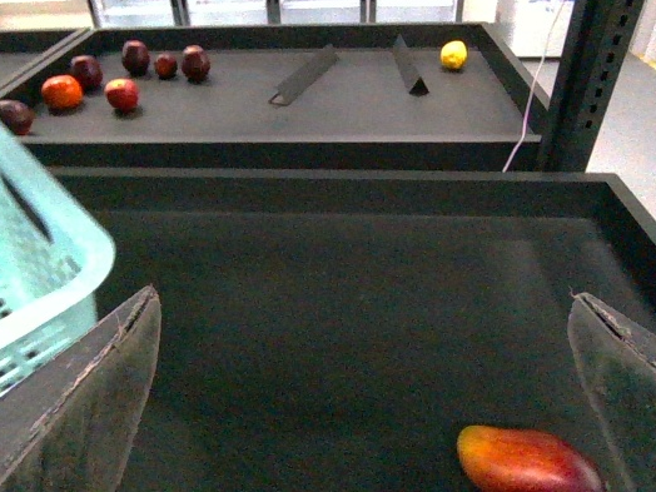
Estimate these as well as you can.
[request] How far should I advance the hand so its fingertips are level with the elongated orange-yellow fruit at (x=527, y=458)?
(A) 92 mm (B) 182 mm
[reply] B
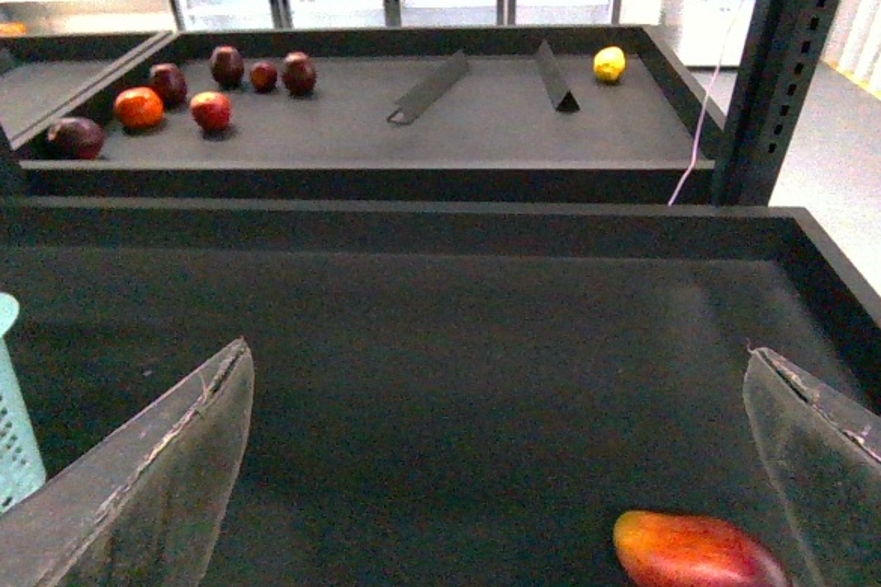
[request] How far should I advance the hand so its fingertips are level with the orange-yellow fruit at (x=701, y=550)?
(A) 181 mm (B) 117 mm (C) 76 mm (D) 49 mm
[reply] A
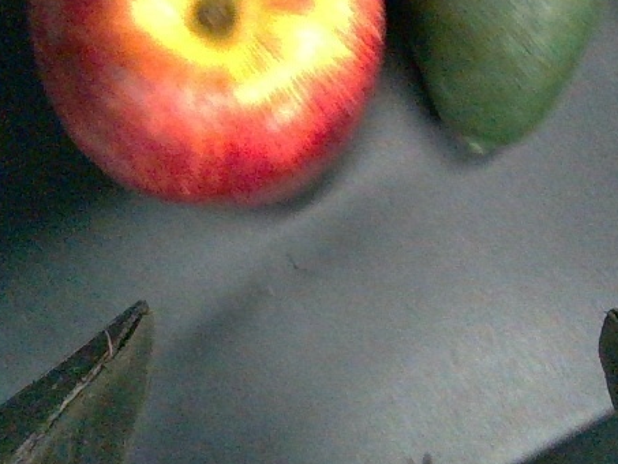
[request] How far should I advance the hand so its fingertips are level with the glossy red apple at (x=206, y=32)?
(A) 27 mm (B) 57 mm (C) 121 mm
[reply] A
